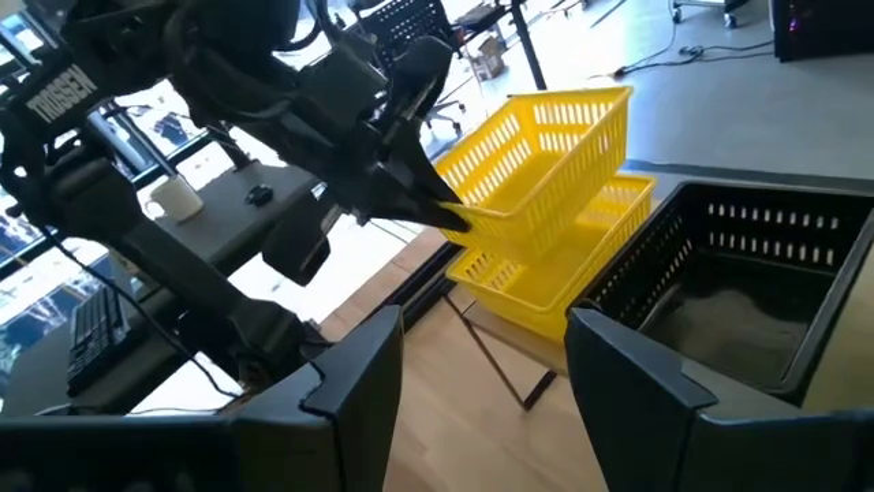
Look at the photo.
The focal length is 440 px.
Depth-wise, along the approach, the black basket at pixel (x=746, y=274) lies in front of the fingers by twenty centimetres.
Compared with the jaws, the black basket at pixel (x=746, y=274) is off to the right.
